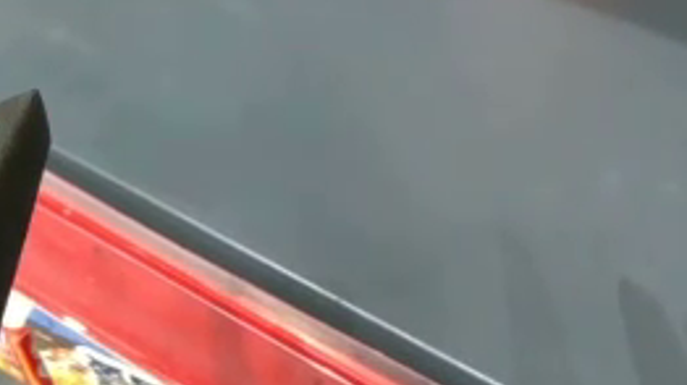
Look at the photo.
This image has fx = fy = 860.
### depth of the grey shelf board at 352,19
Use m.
Approx. 0.29 m

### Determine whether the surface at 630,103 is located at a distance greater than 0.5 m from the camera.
No

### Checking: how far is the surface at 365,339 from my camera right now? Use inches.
Approx. 9 in

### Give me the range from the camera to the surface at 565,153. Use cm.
Approx. 26 cm

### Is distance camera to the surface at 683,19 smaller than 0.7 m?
Yes

